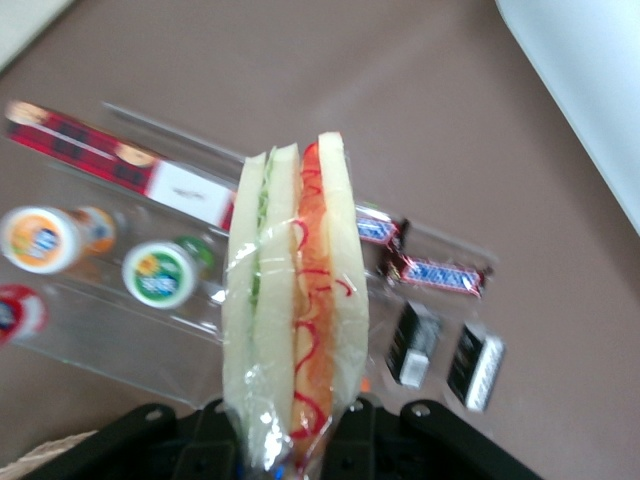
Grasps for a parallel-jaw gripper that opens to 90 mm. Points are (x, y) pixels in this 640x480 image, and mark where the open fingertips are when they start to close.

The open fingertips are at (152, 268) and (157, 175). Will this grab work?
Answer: No

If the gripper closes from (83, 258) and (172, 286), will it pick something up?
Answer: No

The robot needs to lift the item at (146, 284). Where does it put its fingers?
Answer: [[148, 232], [193, 306]]

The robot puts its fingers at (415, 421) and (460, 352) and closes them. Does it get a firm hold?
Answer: No

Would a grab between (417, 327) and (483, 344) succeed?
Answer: No

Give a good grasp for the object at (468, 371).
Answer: [[446, 346], [497, 380]]

